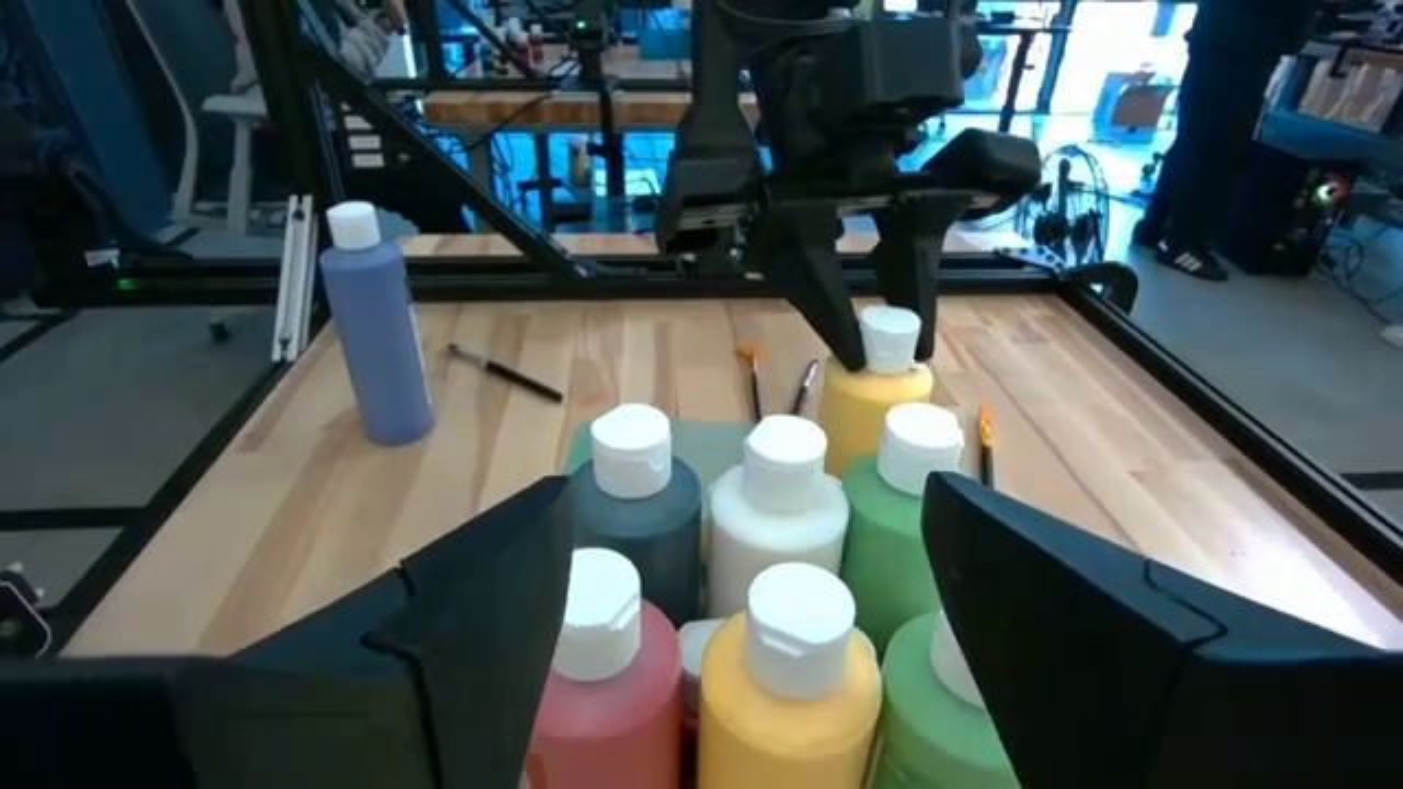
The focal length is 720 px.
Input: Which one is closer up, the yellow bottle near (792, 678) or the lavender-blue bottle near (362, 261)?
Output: The yellow bottle.
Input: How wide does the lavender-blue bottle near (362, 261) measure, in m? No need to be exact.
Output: 0.05 meters.
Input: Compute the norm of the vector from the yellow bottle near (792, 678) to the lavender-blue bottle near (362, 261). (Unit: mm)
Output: 374 millimeters.
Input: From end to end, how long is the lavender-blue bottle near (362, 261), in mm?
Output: 165 millimeters.
